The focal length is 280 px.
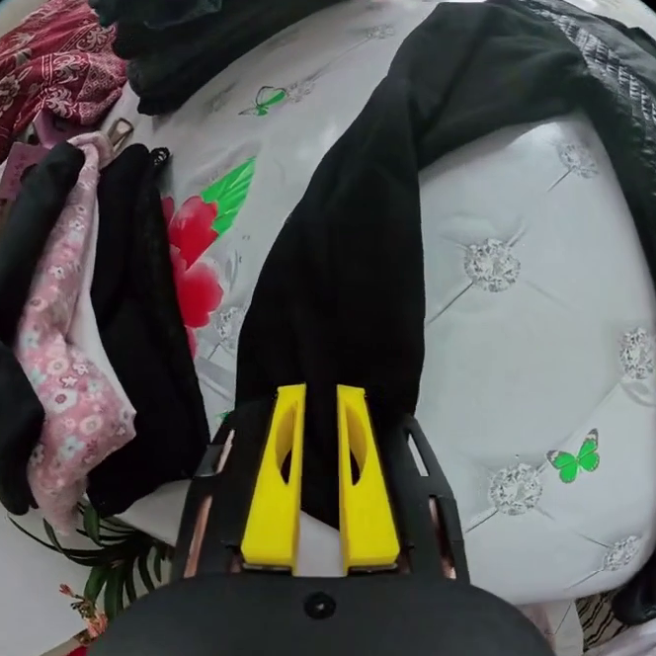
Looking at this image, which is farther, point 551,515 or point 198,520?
point 551,515

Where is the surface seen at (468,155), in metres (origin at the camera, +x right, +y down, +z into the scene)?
(0.112, -0.147, 0.192)

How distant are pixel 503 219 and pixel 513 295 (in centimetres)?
5.9

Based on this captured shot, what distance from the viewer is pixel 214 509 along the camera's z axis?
60mm

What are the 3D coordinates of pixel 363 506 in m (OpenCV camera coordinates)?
(0.010, 0.047, 0.064)

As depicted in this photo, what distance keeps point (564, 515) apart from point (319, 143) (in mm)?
380

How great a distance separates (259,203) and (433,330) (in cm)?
19.9

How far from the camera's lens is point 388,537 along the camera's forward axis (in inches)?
2.15

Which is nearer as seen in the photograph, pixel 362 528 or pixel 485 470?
pixel 362 528

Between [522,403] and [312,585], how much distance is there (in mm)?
185

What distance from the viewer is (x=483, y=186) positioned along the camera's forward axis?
187 millimetres

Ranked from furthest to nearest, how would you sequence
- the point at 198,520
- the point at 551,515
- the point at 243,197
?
the point at 243,197 → the point at 551,515 → the point at 198,520

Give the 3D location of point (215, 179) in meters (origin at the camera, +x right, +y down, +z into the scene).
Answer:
(-0.124, -0.175, 0.286)

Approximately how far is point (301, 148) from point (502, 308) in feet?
0.748

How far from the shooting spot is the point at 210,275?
10.96 inches

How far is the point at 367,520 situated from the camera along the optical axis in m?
0.060

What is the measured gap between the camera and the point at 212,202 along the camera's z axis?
286 mm

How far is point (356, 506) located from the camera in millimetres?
64

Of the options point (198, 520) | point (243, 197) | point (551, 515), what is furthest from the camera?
point (243, 197)

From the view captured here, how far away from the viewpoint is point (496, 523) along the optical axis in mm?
152

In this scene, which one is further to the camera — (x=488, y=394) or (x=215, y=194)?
(x=215, y=194)

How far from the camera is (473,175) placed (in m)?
0.190

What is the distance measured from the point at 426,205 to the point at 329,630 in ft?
0.790
